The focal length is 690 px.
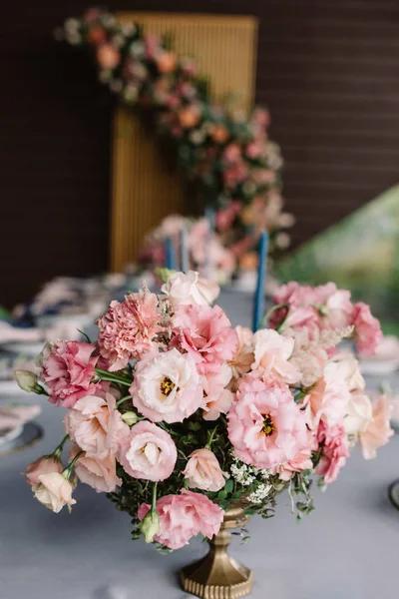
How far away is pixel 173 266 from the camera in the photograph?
1.66 metres

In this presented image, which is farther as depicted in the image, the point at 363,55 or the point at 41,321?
the point at 363,55

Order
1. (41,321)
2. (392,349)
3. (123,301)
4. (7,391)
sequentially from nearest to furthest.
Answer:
1. (123,301)
2. (7,391)
3. (392,349)
4. (41,321)

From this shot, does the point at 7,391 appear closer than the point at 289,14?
Yes

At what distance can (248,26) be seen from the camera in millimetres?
5297

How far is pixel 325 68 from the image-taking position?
17.9 feet

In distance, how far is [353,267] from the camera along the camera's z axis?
6.08 meters

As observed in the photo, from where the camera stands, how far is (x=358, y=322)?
0.99 meters

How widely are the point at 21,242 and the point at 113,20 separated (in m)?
1.91

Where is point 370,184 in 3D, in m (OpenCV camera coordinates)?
(1.38, -0.93, 5.57)

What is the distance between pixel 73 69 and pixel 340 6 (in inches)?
85.2

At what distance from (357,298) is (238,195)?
1851 millimetres

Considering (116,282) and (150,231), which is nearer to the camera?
(116,282)

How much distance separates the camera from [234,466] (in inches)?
30.5

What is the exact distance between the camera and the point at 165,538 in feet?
2.47

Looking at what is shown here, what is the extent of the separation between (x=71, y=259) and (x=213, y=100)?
5.69ft

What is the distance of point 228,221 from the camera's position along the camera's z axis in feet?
16.6

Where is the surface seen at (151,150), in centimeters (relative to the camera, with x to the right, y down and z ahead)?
(-38, -116, 537)

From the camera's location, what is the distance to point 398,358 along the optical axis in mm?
2178

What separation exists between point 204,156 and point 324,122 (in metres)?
1.12

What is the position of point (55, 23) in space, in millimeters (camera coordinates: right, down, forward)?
(-1149, -2199, 5500)

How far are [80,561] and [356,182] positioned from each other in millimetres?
5019

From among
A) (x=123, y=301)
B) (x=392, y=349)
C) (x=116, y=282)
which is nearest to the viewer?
(x=123, y=301)
